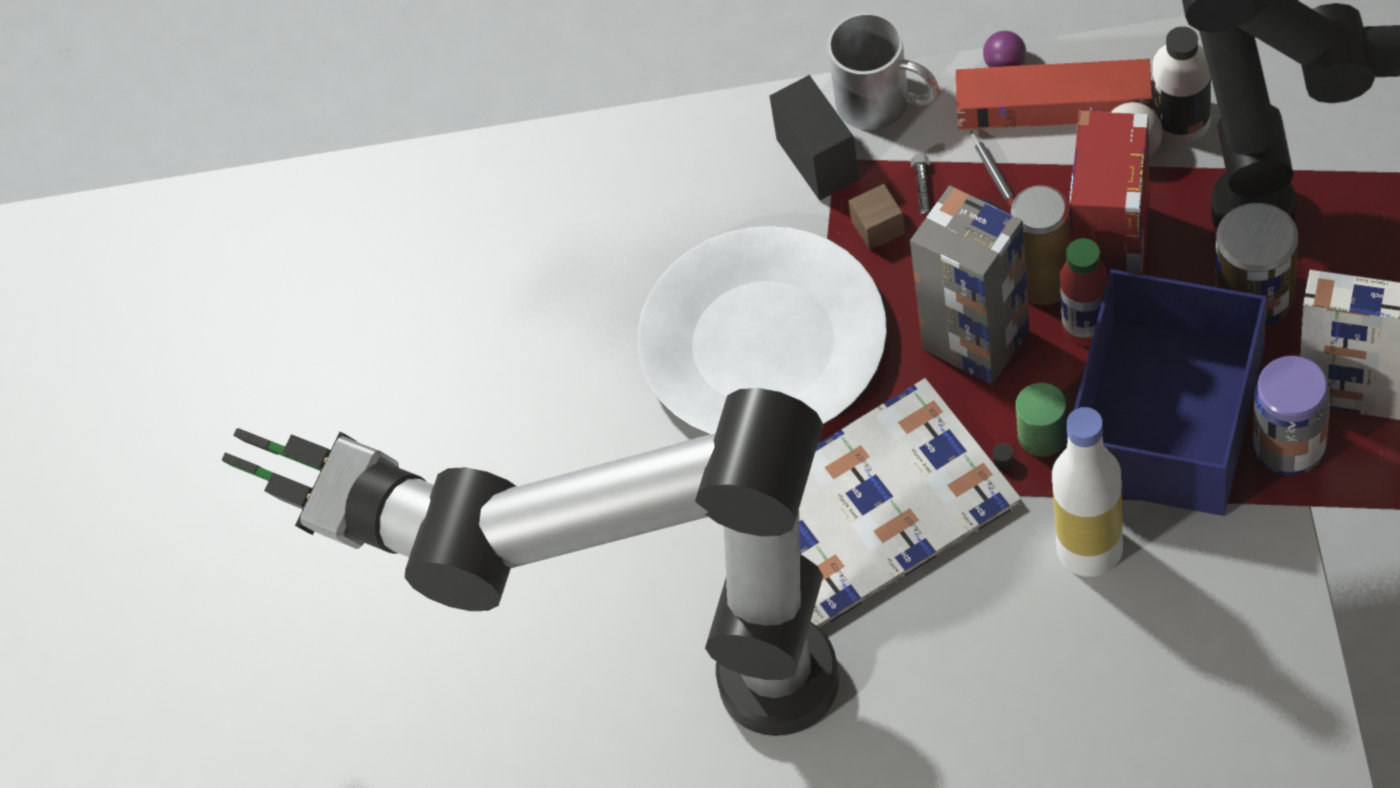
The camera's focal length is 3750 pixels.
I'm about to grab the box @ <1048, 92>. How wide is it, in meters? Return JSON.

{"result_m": 0.06}

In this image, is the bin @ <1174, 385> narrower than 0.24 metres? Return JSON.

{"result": true}

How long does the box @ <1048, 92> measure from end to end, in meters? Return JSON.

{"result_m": 0.19}

